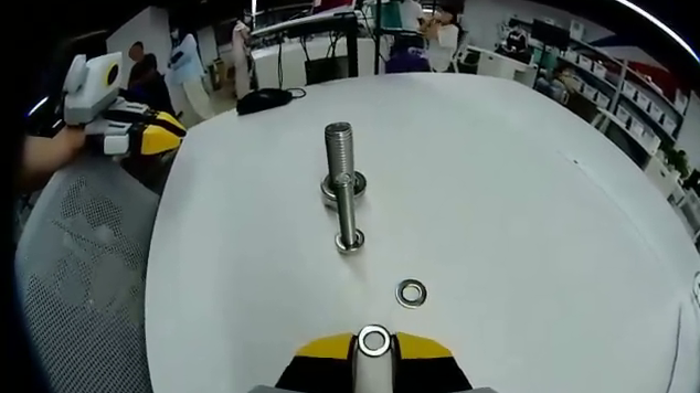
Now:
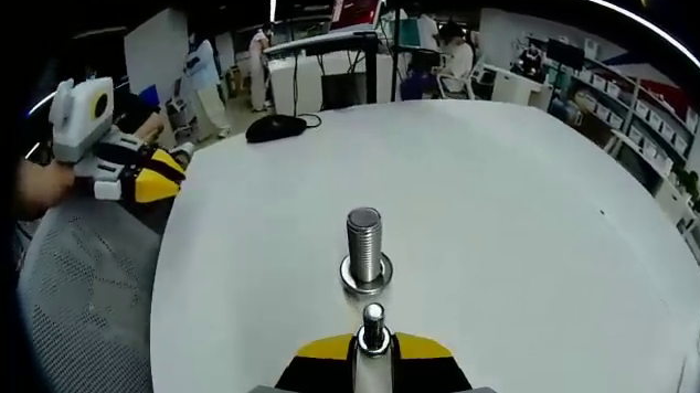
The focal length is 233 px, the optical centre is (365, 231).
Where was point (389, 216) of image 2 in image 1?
[366, 155]
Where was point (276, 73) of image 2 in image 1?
[260, 60]
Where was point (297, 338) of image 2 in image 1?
[283, 249]
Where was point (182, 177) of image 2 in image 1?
[183, 133]
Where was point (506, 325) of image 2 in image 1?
[479, 235]
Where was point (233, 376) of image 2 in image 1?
[223, 292]
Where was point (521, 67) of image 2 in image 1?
[506, 48]
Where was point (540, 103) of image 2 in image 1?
[525, 82]
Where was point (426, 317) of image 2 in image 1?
[401, 226]
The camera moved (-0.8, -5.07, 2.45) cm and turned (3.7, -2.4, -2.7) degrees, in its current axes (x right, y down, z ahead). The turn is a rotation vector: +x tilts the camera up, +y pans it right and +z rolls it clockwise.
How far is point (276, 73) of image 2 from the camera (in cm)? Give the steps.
In image 1: (260, 60)
Lens distortion: too large to triangulate
Depth ~ 139.0 cm
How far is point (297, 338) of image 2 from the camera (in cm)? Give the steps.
In image 1: (283, 249)
Lens distortion: too large to triangulate
Depth ~ 13.9 cm
